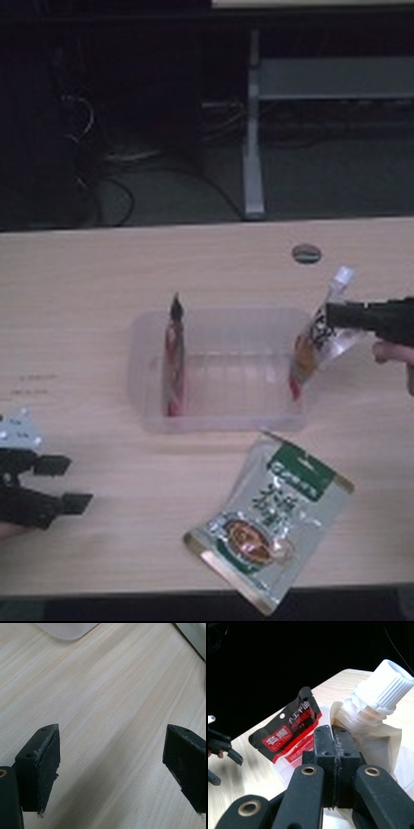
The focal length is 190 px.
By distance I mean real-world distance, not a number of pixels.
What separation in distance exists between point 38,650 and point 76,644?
0.119ft

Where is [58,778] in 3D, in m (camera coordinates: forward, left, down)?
(0.129, 0.031, 0.037)

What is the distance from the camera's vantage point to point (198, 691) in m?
0.190

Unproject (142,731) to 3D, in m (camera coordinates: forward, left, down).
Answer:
(0.158, -0.033, 0.005)

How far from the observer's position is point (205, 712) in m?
0.181

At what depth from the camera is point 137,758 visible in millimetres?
147

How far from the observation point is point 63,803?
0.123m

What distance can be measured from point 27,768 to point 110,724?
0.308 ft

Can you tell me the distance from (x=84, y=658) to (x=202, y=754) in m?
0.143

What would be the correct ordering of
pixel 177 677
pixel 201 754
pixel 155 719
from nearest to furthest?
1. pixel 201 754
2. pixel 155 719
3. pixel 177 677

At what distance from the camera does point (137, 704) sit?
168 mm

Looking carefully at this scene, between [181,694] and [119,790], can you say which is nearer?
[119,790]

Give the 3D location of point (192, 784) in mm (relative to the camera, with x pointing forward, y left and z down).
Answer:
(71, -34, 22)

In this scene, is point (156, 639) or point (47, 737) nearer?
point (47, 737)

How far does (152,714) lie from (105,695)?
0.045 m

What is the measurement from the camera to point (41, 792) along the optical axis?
72 millimetres

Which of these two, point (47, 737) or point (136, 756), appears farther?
point (136, 756)

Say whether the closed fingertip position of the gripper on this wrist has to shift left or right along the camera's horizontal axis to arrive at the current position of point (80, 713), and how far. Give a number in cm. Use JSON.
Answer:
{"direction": "left", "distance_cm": 2.4}

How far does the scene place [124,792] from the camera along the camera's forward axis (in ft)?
0.443

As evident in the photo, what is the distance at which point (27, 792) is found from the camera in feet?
0.227

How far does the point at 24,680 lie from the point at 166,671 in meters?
0.136

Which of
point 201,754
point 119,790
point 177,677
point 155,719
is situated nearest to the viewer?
point 201,754

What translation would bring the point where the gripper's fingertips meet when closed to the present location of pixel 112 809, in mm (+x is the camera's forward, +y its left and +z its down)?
(15, -1, 50)

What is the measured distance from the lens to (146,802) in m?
0.135

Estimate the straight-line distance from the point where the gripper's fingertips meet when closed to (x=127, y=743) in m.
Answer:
0.040

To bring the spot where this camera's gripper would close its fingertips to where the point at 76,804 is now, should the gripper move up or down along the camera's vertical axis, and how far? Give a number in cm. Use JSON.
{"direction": "down", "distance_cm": 4.5}

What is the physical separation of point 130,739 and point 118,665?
75 millimetres
